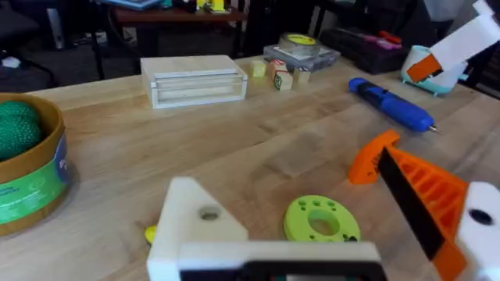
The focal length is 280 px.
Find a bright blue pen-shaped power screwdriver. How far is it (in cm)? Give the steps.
Pixel: (400, 109)
Edges: (349, 83), (437, 129)
Apparent span = √((437 − 349)² + (129 − 83)²) = 99 px
Actual span ≈ 20.8 cm
Depth = focal length × actual span / apparent span = 280 × 20.8 / 99 = 58.8 cm
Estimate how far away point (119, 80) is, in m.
0.583
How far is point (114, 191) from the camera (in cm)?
35.5
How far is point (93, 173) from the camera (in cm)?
37.4
